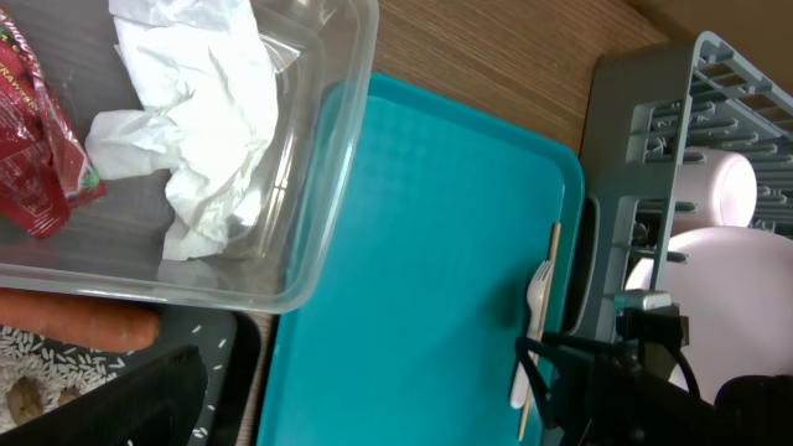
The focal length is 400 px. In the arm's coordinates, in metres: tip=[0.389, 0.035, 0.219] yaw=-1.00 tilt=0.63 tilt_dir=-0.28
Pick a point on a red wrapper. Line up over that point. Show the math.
Red wrapper: pixel (51, 181)
Going straight down, the gripper lands at: (248, 255)
Gap right in the image ≈ -0.105 m
Gap up in the image ≈ 0.048 m
Image right, in the arm's axes = (cos(yaw), sin(yaw)) = (cos(-1.00), sin(-1.00)) = (0.540, -0.841)
Image up, in the arm's axes = (-sin(yaw), cos(yaw)) = (0.841, 0.540)
Move = gap right × image right + gap up × image up = -0.105 × (0.540, -0.841) + 0.048 × (0.841, 0.540) = (-0.016, 0.114) m
Goal = tip + move = (0.389, 0.035) + (-0.016, 0.114) = (0.373, 0.149) m
Length of the move = √((-0.016)² + 0.114²) = 0.115 m
Lined up already (within 0.02 m)? 0.115 ≥ 0.02, so no
